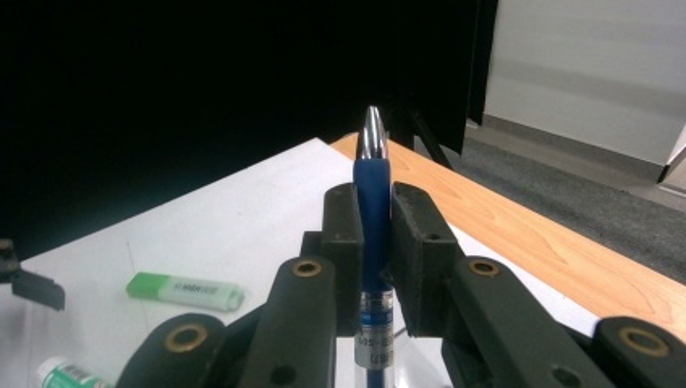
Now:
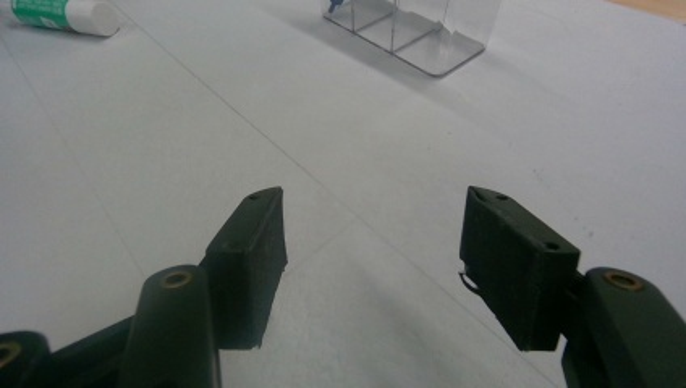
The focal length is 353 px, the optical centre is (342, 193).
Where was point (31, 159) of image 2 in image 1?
out of view
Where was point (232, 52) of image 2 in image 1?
out of view
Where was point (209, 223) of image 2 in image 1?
out of view
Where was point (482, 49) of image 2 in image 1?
out of view
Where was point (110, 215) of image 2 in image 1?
out of view
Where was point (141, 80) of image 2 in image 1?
out of view
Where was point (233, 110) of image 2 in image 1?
out of view
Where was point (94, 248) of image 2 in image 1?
out of view
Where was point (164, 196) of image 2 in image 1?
out of view
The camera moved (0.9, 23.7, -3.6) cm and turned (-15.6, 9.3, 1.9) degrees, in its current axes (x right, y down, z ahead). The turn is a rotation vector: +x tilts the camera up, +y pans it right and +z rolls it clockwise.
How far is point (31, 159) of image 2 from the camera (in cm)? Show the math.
In image 1: out of view, so can't triangulate
Depth: about 20.7 cm
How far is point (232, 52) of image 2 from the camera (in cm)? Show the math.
In image 1: out of view, so can't triangulate
Depth: about 26.8 cm
